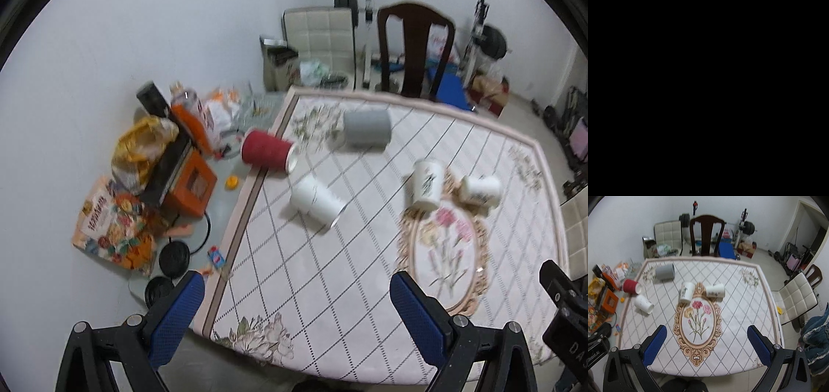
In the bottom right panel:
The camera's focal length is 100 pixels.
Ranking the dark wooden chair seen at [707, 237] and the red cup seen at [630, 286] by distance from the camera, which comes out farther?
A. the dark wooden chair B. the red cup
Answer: A
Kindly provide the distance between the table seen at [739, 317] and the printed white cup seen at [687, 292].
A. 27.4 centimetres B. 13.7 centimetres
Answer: A
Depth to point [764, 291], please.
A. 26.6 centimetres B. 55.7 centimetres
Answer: B
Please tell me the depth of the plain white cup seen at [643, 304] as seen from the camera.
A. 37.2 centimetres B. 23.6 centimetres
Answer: A
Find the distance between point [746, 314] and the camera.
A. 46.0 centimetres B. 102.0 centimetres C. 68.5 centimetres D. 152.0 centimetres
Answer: A
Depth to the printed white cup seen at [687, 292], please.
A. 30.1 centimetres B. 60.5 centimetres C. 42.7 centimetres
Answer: C
